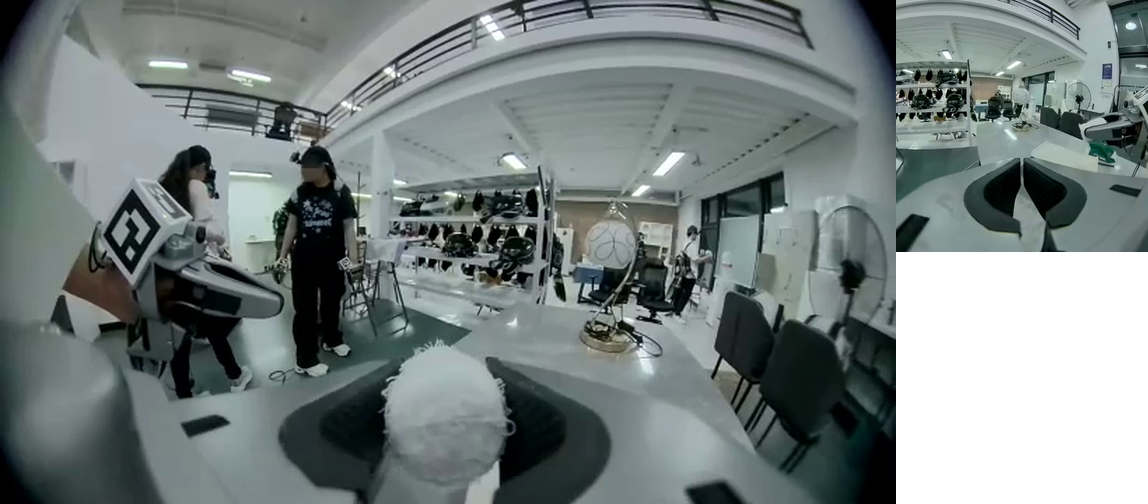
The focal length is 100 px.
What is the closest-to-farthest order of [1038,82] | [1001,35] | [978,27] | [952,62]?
1. [952,62]
2. [978,27]
3. [1001,35]
4. [1038,82]

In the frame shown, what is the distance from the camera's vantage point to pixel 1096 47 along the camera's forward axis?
2.000m

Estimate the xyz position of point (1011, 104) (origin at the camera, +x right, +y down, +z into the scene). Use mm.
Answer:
(-454, -891, 4068)

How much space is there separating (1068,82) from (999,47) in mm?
2560

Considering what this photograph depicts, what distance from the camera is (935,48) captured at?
75.97 inches

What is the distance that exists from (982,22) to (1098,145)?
2.276 m

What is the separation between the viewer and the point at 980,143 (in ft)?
1.876

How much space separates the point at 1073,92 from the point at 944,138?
12.691 ft

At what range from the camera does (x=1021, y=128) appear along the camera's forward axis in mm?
814

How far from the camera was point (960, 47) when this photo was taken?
224.2 centimetres

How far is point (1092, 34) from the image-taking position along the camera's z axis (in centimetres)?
190.2

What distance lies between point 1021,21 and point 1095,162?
238.6 cm

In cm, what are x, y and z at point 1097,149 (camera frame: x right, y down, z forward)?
(38.3, 13.1, 43.5)

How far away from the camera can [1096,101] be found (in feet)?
8.145

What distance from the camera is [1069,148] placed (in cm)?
57.3

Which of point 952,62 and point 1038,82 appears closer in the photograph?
point 952,62

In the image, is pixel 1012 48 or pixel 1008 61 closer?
pixel 1012 48

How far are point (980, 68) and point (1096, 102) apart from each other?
204.39 inches

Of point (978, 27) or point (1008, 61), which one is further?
point (1008, 61)

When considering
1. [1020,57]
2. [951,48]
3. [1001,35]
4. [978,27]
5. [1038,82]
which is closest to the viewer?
[978,27]

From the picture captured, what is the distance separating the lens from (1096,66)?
2195 millimetres

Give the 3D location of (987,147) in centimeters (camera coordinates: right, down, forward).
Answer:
(-19.3, 12.5, 53.5)

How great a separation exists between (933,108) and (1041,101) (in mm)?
4314
